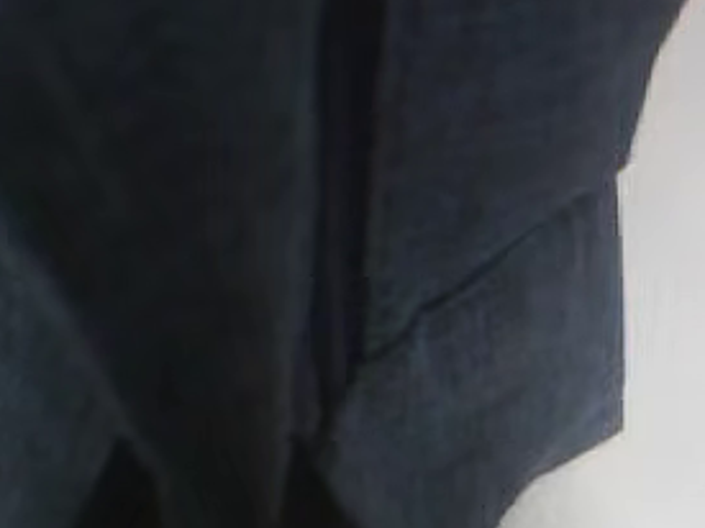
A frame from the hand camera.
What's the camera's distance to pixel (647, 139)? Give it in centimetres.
26

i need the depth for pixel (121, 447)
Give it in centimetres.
11

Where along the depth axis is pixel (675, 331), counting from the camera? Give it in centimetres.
25

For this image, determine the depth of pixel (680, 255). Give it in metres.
0.25

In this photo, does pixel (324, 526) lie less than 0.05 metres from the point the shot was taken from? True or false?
False

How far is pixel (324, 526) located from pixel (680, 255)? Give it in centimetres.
17

